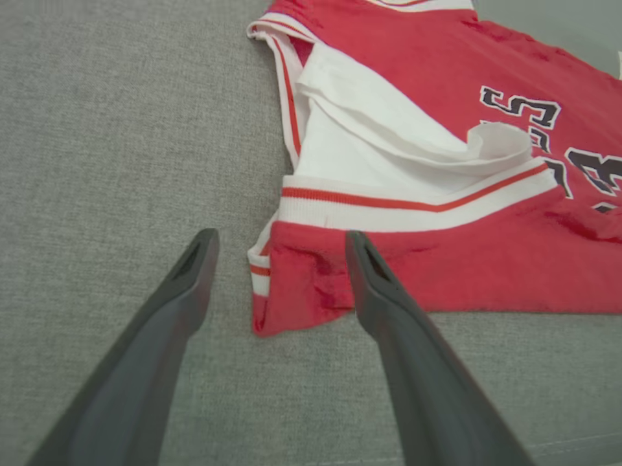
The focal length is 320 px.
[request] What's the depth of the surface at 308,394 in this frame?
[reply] Approx. 0.126m
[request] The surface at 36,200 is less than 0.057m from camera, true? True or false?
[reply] False
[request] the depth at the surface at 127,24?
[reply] Approx. 0.148m
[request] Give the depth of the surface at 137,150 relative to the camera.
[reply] Approx. 0.127m
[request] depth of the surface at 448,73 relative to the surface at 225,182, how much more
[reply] Approx. 0.083m
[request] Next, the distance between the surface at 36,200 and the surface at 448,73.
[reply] Approx. 0.246m
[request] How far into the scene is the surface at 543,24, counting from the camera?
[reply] Approx. 0.359m
